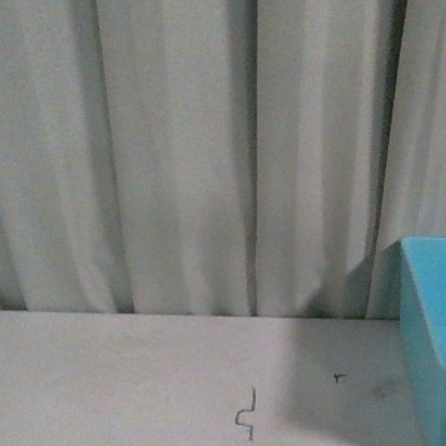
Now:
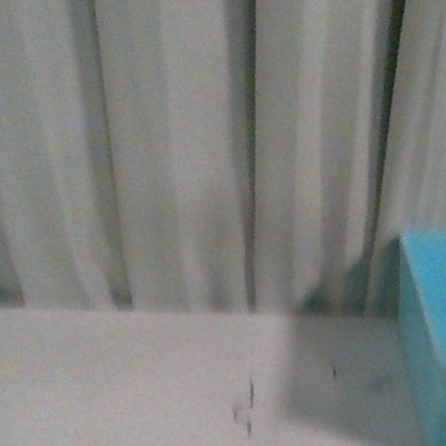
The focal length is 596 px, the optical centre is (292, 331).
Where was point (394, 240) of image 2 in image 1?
[395, 246]
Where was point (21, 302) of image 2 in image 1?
[22, 306]
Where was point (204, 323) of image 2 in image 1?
[205, 327]
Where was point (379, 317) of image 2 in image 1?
[381, 322]
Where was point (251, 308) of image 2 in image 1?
[253, 313]
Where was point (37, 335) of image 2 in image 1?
[39, 339]
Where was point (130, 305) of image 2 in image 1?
[131, 310]
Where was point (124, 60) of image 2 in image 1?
[126, 65]
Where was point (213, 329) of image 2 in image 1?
[214, 333]
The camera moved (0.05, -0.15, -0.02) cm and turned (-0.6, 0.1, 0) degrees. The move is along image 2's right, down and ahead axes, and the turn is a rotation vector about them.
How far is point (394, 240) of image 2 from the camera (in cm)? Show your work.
In image 1: (395, 246)
Lens distortion: small
Corrected for the turn = (395, 246) rotated by (0.6, -0.1, 0) degrees = (394, 240)
Parallax in x = 394 - 394 = 0 px, too small to triangulate
Depth ≈ 59.4 cm
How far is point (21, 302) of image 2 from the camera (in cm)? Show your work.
In image 1: (22, 306)
Lens distortion: small
Corrected for the turn = (22, 306) rotated by (0.6, -0.1, 0) degrees = (21, 300)
Parallax in y = 300 - 302 = -2 px, too small to triangulate
Depth ≈ 67.0 cm
